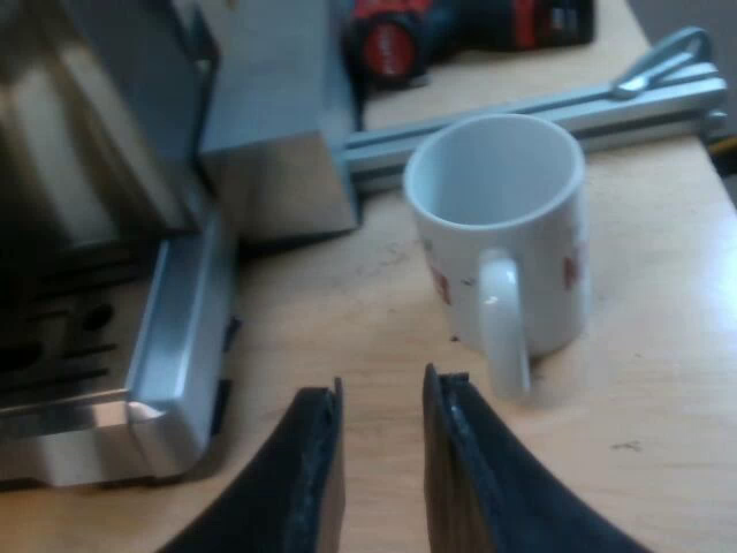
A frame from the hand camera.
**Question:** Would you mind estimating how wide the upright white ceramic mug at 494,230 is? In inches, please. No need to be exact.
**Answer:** About 3 inches

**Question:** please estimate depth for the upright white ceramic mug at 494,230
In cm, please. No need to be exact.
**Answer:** About 30 centimeters

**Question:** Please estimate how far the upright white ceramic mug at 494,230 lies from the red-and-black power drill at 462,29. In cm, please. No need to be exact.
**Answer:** About 31 centimeters

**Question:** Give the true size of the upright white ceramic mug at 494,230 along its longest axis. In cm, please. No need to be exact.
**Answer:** About 12 centimeters

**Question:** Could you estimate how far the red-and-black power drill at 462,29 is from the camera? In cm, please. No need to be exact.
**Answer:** About 55 centimeters

